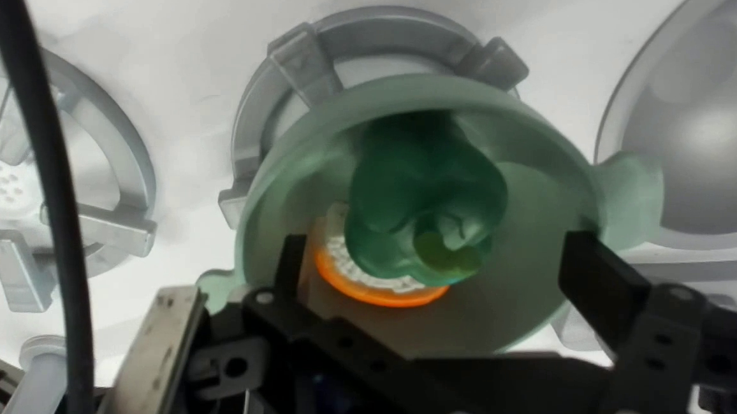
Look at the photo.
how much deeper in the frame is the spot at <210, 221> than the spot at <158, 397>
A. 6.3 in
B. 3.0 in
A
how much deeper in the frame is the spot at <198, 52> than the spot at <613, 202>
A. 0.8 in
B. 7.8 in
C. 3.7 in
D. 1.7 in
D
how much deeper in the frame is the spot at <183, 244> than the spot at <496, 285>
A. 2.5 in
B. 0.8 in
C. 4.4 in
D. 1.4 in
A
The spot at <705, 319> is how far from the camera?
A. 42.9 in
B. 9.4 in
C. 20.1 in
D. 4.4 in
D
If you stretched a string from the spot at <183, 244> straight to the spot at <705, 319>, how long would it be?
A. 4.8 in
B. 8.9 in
B
